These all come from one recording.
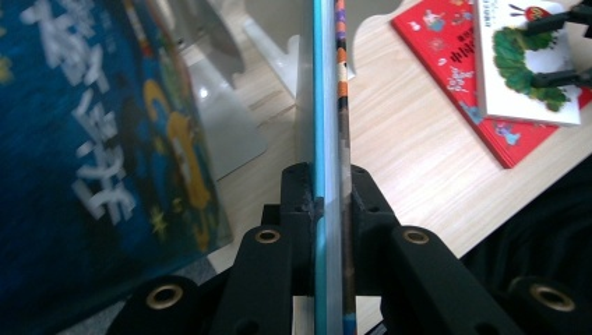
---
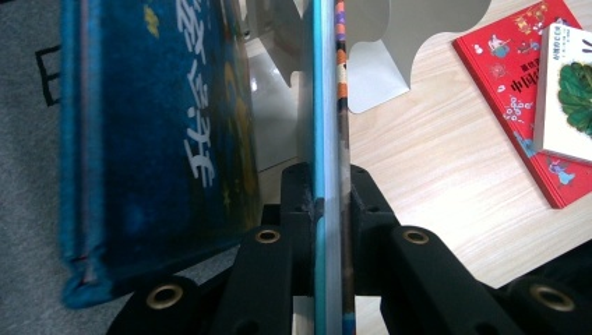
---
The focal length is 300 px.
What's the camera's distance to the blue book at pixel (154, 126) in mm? About 78 millimeters.
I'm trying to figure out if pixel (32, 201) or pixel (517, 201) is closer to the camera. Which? Pixel (517, 201).
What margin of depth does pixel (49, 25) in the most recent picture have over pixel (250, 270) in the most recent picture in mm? About 969 millimeters.
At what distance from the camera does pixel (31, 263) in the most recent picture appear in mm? About 894 millimeters.
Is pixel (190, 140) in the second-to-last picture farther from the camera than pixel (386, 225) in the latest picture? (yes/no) Yes.
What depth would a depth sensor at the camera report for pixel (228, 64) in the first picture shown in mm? About 370 millimeters.
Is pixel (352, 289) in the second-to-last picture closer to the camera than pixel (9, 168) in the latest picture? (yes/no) Yes.
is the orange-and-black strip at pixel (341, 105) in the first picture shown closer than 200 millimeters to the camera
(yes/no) Yes.
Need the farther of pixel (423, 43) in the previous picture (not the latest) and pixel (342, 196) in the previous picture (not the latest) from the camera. Pixel (423, 43) in the previous picture (not the latest).
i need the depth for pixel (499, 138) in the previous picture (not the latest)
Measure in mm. About 382 millimeters.
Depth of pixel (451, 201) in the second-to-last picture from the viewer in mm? About 371 millimeters.
